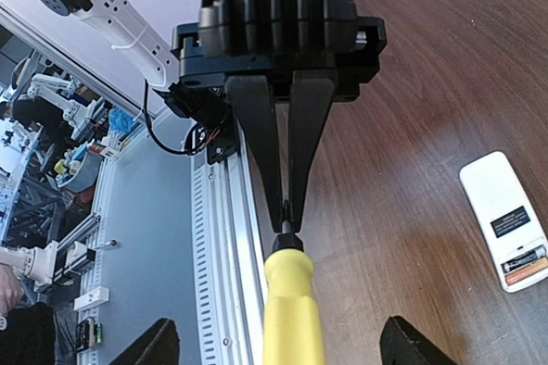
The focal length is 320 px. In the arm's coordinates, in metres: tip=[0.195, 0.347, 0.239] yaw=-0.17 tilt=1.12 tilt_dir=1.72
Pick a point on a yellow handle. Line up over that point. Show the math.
Yellow handle: at (294, 363)
Going straight down, the gripper lands at: (413, 342)
Error right in the image ≈ 0.017 m (measured in the arm's xy plane; from this camera angle, the point appears left of the landing spot)
Error up in the image ≈ -0.009 m
Image right, in the arm's axes = (cos(yaw), sin(yaw)) = (cos(-0.17), sin(-0.17)) = (0.986, -0.169)
Image up, in the arm's axes = (-sin(yaw), cos(yaw)) = (0.169, 0.986)
Move = error right × image right + error up × image up = 0.017 × (0.986, -0.169) + (-0.009) × (0.169, 0.986) = (0.015, -0.012) m
Goal = tip + move = (0.195, 0.347) + (0.015, -0.012) = (0.210, 0.335) m
Length of the move = √(0.015² + (-0.012)²) = 0.019 m
Lined up before the move (within 0.02 m)? 0.019 < 0.02, so yes
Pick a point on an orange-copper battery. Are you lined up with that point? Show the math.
Orange-copper battery: at (541, 264)
Going straight down, the gripper lands at: (413, 342)
Error right in the image ≈ 0.133 m
Error up in the image ≈ 0.036 m
Image right, in the arm's axes = (cos(yaw), sin(yaw)) = (cos(-0.17), sin(-0.17)) = (0.986, -0.169)
Image up, in the arm's axes = (-sin(yaw), cos(yaw)) = (0.169, 0.986)
Move = error right × image right + error up × image up = 0.133 × (0.986, -0.169) + 0.036 × (0.169, 0.986) = (0.137, 0.013) m
Goal = tip + move = (0.195, 0.347) + (0.137, 0.013) = (0.332, 0.360) m
Length of the move = √(0.137² + 0.013²) = 0.138 m
Lined up (within 0.02 m)? 0.138 ≥ 0.02, so no
